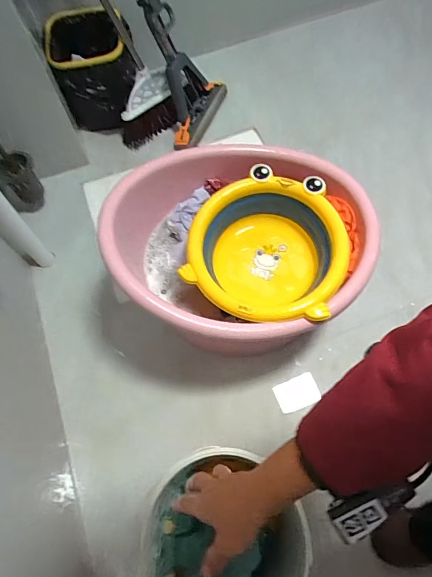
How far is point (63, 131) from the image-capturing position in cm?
109.8

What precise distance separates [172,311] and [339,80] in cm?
107.6

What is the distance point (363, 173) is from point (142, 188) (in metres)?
0.898

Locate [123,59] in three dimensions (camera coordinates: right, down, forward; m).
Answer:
(-0.251, -0.620, 1.027)

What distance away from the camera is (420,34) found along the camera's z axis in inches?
49.47

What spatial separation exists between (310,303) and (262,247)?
0.634 ft

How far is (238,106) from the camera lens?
125.0 cm

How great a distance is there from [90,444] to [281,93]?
120.9 centimetres

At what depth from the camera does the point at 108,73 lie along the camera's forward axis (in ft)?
3.369

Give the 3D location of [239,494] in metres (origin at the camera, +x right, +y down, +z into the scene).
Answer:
(0.021, 0.177, 0.326)

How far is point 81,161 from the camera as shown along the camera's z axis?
1.174 m

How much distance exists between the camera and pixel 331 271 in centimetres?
68.6

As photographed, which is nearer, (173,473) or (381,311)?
(173,473)

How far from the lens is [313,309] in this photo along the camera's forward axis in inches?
25.94

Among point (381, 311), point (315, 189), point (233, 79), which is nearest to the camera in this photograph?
point (315, 189)

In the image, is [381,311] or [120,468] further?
[381,311]

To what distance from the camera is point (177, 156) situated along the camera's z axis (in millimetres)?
762

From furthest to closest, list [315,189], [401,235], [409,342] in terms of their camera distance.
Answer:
[401,235]
[315,189]
[409,342]

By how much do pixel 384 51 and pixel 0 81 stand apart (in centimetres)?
116.1

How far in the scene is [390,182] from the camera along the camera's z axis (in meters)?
1.311

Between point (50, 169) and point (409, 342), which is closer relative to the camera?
point (409, 342)

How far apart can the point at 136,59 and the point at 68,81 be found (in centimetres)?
19.9

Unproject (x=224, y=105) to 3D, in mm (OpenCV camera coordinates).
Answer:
(27, -588, 1219)
